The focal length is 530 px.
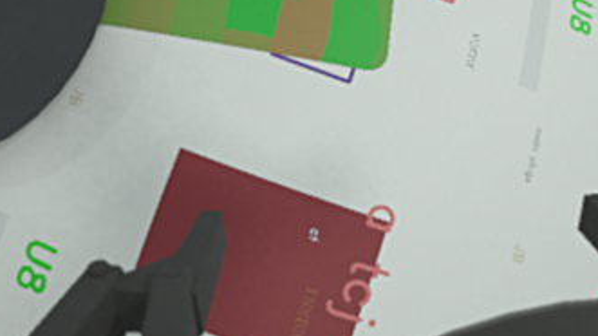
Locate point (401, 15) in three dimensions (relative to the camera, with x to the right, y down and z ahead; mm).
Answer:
(72, -106, 353)

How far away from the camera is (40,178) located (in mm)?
311

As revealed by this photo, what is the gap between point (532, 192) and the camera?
34.1cm

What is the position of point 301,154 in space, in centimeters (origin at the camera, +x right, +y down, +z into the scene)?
(0.1, -0.8, 33.0)

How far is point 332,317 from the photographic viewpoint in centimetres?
31.6

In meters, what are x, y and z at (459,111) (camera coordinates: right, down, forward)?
(0.109, -0.037, 0.346)

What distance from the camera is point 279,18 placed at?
1.126 feet

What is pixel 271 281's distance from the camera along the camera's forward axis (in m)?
0.316

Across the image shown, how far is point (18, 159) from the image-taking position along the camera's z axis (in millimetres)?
311

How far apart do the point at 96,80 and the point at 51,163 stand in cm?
6.1

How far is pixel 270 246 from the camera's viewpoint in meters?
0.319

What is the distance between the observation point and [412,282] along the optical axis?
324mm

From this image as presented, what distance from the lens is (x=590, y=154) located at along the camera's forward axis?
35.1 centimetres
